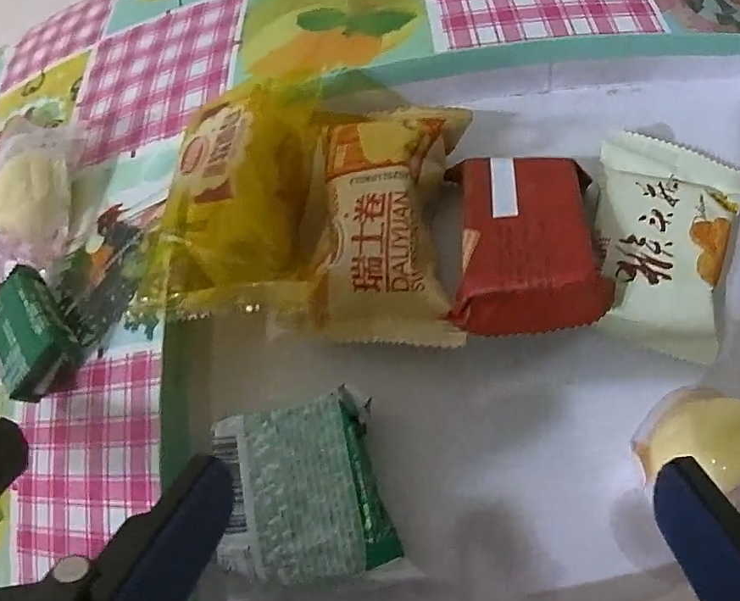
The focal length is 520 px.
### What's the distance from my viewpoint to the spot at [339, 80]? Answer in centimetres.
It's roughly 22.1 centimetres from the lens.

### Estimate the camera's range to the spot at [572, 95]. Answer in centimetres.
Depth: 21.9 centimetres.

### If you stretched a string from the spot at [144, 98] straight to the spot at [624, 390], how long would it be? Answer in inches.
Close to 12.1 inches.

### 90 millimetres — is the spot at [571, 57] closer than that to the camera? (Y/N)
N

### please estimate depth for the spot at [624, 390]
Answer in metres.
0.166 metres from the camera.

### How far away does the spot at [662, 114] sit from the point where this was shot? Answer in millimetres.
About 205 millimetres from the camera.

